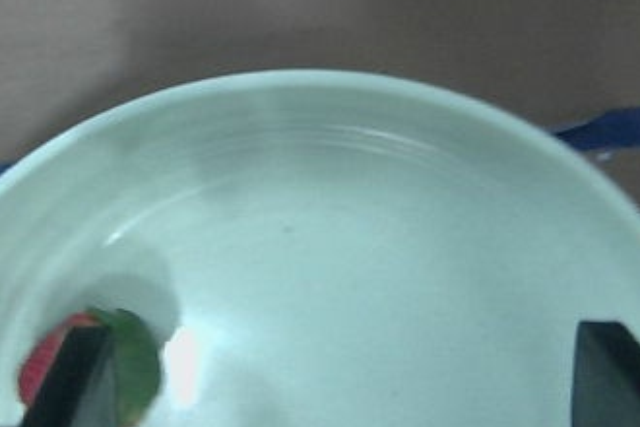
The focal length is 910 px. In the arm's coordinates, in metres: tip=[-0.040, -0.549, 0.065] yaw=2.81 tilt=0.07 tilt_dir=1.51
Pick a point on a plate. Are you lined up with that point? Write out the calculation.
Plate: pixel (365, 261)
Spot straight below the gripper: (329, 237)
Gap right in the image ≈ 0.009 m
Gap up in the image ≈ -0.007 m
Image right, in the arm's axes = (cos(yaw), sin(yaw)) = (cos(2.81), sin(2.81)) = (-0.946, 0.326)
Image up, in the arm's axes = (-sin(yaw), cos(yaw)) = (-0.326, -0.946)
Move = gap right * image right + gap up * image up = 0.009 * (-0.946, 0.326) + (-0.007) * (-0.326, -0.946) = (-0.006, 0.010) m
Goal = tip + move = (-0.040, -0.549) + (-0.006, 0.010) = (-0.046, -0.539) m
Length of the move = sqrt((-0.006)^2 + 0.010^2) = 0.012 m
Lined up (within 0.02 m)? 0.012 < 0.02, so yes
